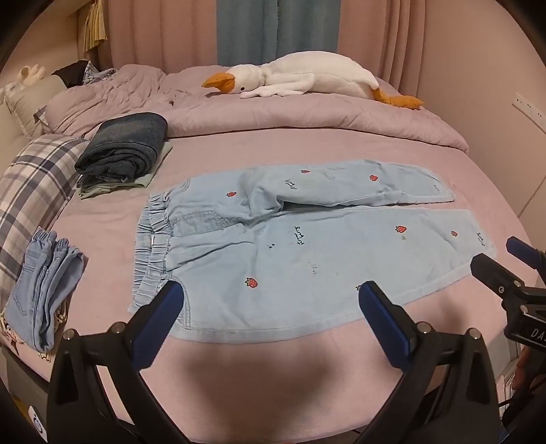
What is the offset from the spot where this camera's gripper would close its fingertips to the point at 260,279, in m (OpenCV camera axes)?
(-0.016, 0.036, 0.127)

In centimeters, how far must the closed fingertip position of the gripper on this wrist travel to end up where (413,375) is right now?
10.0

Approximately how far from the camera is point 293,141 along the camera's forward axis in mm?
503

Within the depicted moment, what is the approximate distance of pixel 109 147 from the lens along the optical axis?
0.318m

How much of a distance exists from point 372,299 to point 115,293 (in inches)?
12.53

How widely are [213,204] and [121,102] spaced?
0.734 metres

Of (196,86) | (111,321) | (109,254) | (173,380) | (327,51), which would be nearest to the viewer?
(173,380)

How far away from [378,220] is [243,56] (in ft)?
3.932

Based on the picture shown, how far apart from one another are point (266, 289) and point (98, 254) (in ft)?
0.980

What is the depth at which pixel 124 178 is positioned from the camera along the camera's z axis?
0.356m

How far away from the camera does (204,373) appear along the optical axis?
0.579ft

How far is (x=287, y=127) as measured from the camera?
0.562 m

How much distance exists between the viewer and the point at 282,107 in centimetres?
52.9

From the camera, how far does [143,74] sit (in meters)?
0.726

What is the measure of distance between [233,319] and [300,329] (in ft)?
0.251

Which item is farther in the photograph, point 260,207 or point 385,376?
point 260,207

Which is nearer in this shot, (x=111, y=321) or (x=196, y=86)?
(x=111, y=321)

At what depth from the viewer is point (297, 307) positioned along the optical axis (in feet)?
0.765

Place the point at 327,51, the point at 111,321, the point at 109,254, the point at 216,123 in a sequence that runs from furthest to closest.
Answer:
the point at 327,51 → the point at 216,123 → the point at 109,254 → the point at 111,321

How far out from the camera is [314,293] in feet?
0.802

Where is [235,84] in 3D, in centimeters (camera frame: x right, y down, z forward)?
(-13.6, -50.3, 63.2)

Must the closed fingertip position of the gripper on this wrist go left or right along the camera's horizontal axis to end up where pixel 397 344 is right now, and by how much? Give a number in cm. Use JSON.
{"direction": "right", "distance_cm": 5.0}

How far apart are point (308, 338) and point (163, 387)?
18.0 cm

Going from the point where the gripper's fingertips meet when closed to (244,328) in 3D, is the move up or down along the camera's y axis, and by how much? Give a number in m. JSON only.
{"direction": "down", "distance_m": 0.084}

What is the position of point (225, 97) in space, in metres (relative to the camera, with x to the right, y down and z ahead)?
(-0.160, -0.419, 0.593)

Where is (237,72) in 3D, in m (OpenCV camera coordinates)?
(-0.134, -0.558, 0.625)

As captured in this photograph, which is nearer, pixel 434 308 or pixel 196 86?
pixel 434 308
